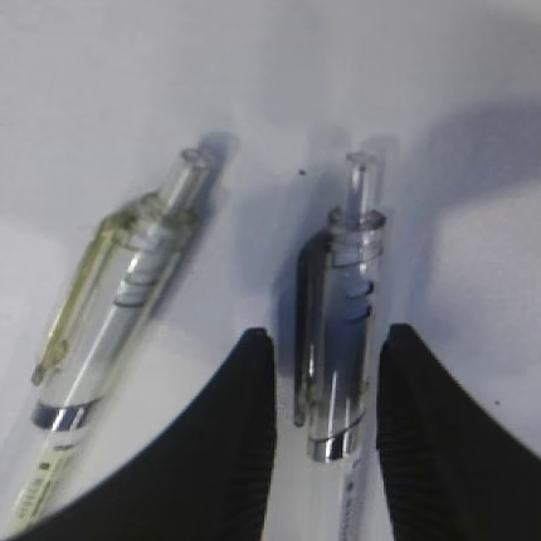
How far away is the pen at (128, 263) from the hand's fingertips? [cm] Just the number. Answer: 4.0
